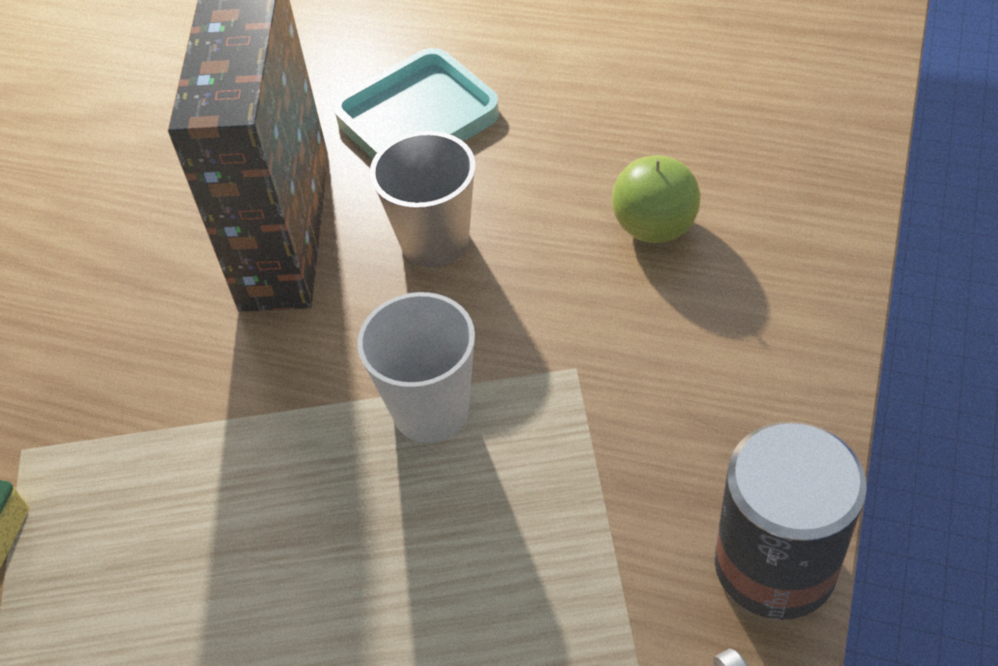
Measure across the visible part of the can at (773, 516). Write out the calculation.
True size ≈ 7.1 cm
Edge pixels: (723, 499), (850, 542)
Size in pixels = √((850 - 723)² + (542 - 499)²) = 134 px
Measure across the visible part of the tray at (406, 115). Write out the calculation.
True size ≈ 11.7 cm
Edge pixels: (356, 143), (476, 77)
Size in pixels = √((476 - 356)² + (143 - 77)²) = 137 px
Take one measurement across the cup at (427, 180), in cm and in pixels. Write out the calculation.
True size ≈ 9.7 cm
Edge pixels: (407, 135), (460, 256)
Size in pixels = √((460 - 407)² + (256 - 135)²) = 132 px
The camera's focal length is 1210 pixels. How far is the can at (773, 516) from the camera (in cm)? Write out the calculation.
Distance from the camera = focal length · true size / size in pixels = 1210 · 7.1 / 134 = 64.1 cm
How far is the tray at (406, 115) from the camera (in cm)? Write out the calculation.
Distance from the camera = focal length · true size / size in pixels = 1210 · 11.7 / 137 = 103.3 cm
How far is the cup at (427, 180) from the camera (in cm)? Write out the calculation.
Distance from the camera = focal length · true size / size in pixels = 1210 · 9.7 / 132 = 88.9 cm
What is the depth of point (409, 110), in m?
1.013
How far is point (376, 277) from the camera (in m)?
0.909
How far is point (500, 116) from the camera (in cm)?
100.5
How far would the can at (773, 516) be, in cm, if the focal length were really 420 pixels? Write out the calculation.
Distance from the camera = focal length · true size / size in pixels = 420 · 7.1 / 134 = 22.3 cm
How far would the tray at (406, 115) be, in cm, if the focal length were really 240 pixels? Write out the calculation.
Distance from the camera = focal length · true size / size in pixels = 240 · 11.7 / 137 = 20.5 cm
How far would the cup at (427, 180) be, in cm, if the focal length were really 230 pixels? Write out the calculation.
Distance from the camera = focal length · true size / size in pixels = 230 · 9.7 / 132 = 16.9 cm
